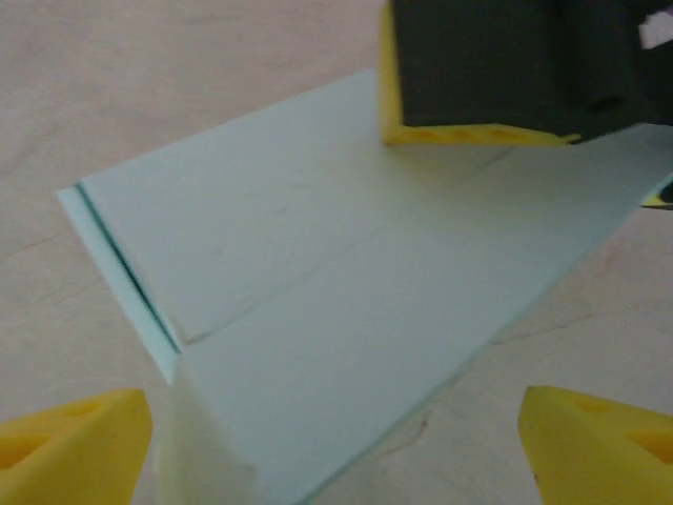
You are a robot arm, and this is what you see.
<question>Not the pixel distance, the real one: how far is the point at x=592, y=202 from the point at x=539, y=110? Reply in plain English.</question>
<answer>The distance of the point at x=592, y=202 from the point at x=539, y=110 is about 4.5 centimetres.</answer>
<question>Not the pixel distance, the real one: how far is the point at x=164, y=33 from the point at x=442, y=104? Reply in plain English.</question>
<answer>The distance of the point at x=164, y=33 from the point at x=442, y=104 is about 24.8 centimetres.</answer>
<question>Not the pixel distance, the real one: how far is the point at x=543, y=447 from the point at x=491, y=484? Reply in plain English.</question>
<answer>The distance of the point at x=543, y=447 from the point at x=491, y=484 is about 7.9 centimetres.</answer>
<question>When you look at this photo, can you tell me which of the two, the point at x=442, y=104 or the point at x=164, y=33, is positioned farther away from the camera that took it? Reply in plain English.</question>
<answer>Given the point at x=442, y=104 and the point at x=164, y=33, the farther one from the lens is the point at x=164, y=33.</answer>
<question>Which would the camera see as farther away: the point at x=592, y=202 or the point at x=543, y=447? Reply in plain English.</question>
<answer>Of the point at x=592, y=202 and the point at x=543, y=447, the camera is farther from the point at x=592, y=202.</answer>
